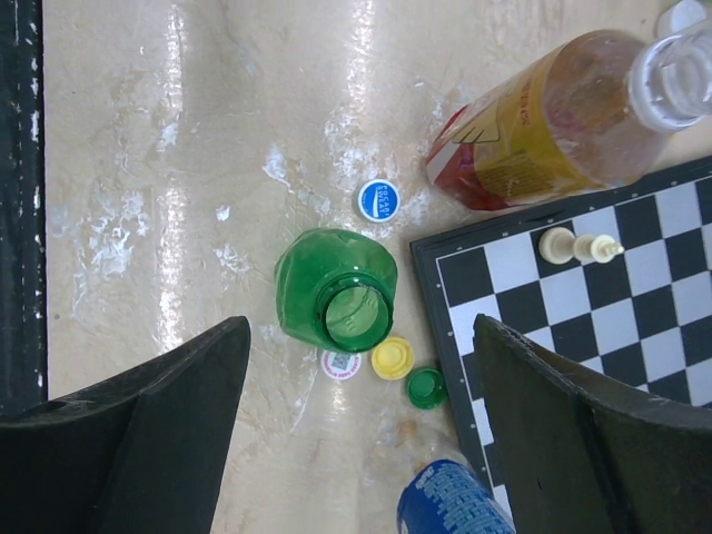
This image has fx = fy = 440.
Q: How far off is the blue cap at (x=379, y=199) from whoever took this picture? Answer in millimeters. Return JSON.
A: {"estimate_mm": 293}
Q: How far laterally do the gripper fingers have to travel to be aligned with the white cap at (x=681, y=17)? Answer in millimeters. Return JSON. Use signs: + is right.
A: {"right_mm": 237}
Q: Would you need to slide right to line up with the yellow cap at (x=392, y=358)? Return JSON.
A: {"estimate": true}
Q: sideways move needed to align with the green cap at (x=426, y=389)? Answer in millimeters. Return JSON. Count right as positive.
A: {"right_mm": 47}
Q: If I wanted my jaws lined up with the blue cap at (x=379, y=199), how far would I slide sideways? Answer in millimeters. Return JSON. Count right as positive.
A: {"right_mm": 11}
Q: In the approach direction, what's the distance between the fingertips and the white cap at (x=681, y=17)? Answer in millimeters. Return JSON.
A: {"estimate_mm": 273}
